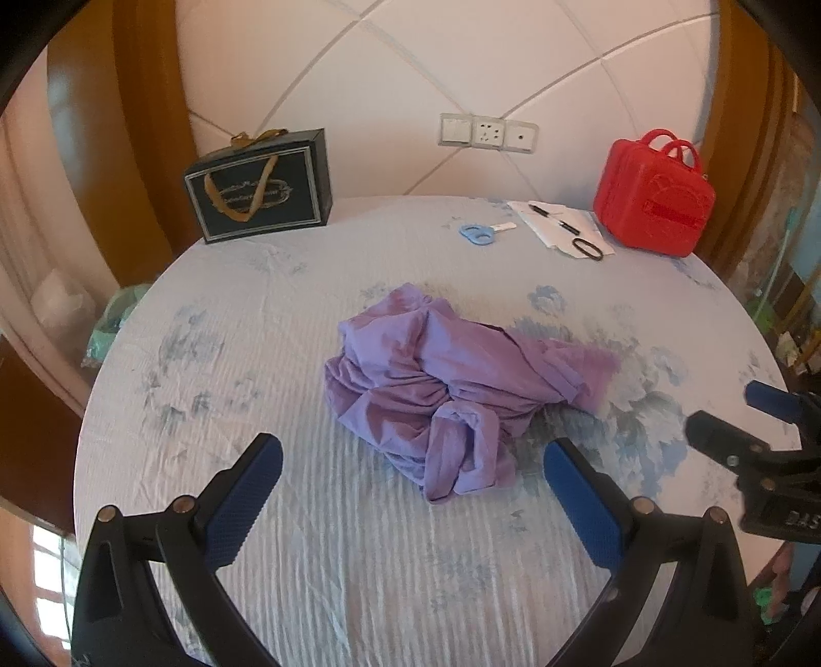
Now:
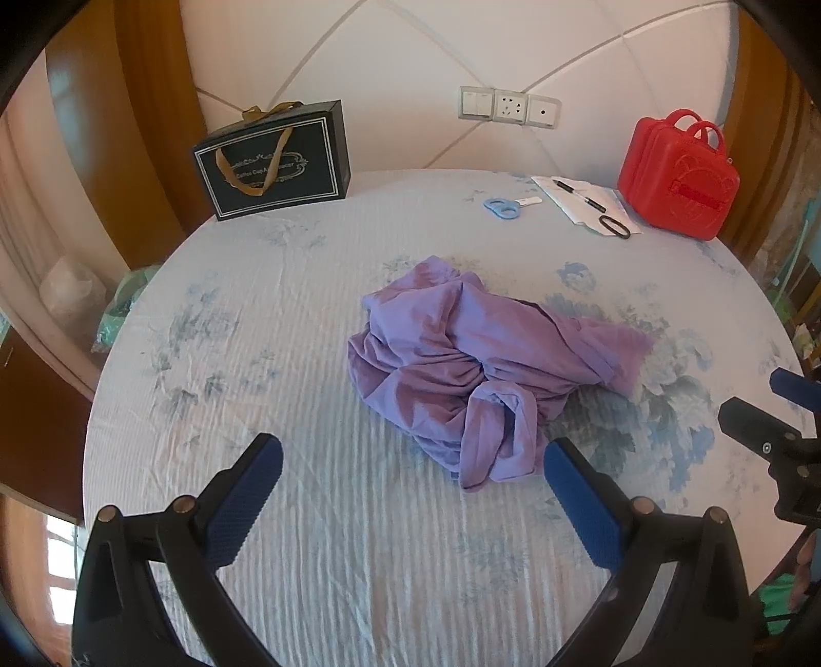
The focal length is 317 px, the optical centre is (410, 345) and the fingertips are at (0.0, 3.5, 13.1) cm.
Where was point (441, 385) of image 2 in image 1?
[409, 405]
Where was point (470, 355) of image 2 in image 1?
[436, 377]
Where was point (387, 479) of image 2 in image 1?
[359, 493]
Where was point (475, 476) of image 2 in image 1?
[440, 489]
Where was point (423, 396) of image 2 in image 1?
[391, 415]
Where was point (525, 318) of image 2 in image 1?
[489, 342]
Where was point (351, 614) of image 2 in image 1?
[327, 619]
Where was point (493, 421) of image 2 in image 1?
[455, 438]
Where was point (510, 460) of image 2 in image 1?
[471, 475]
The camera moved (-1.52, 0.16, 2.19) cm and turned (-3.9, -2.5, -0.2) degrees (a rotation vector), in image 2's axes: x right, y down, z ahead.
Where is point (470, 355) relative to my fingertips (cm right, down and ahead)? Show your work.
In image 1: (436, 377)
Lens distortion: too large to triangulate
Depth by eye ≈ 27.7 cm
Right of the camera ≈ 5.4 cm
Down from the camera ≈ 0.8 cm
Offset = (right, down, depth) − fingertips = (5.4, 0.8, 27.7) − (0.0, 3.5, 13.1) = (5.4, -2.7, 14.6) cm
Would closing now pinch that exact spot? no
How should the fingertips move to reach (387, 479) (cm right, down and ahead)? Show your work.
In image 1: (359, 493)
Lens distortion: too large to triangulate
Depth by eye ≈ 25.8 cm
Right of the camera ≈ -2.0 cm
Down from the camera ≈ 11.6 cm
Offset = (right, down, depth) − fingertips = (-2.0, 11.6, 25.8) − (0.0, 3.5, 13.1) = (-2.0, 8.1, 12.7) cm
Would closing now pinch that exact spot? no
